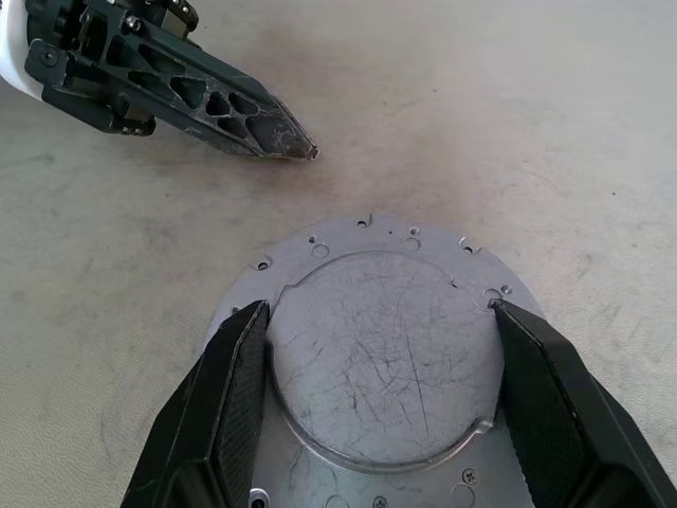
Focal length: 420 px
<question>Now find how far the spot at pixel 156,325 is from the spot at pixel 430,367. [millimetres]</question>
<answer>90 millimetres</answer>
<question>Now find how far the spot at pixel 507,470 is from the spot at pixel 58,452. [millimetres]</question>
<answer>113 millimetres</answer>
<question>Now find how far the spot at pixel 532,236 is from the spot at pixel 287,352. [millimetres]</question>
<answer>107 millimetres</answer>
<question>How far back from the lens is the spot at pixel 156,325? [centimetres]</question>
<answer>13.5 centimetres</answer>
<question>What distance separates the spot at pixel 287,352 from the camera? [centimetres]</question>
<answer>9.8 centimetres</answer>
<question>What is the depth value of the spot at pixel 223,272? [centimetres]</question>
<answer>14.9 centimetres</answer>
